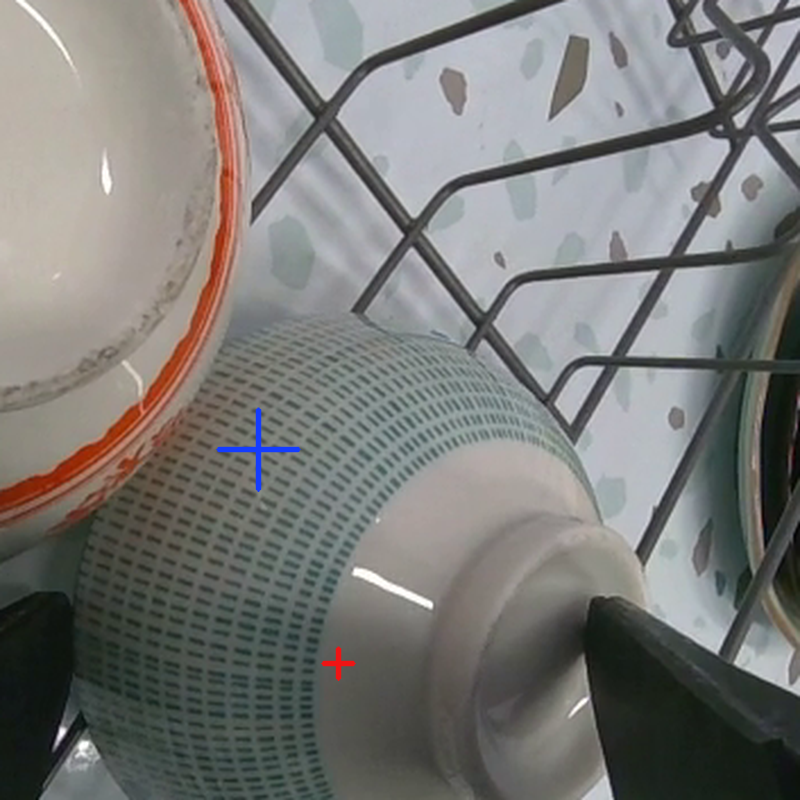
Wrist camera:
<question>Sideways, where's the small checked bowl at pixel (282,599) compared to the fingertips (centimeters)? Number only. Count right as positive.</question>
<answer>-0.5</answer>
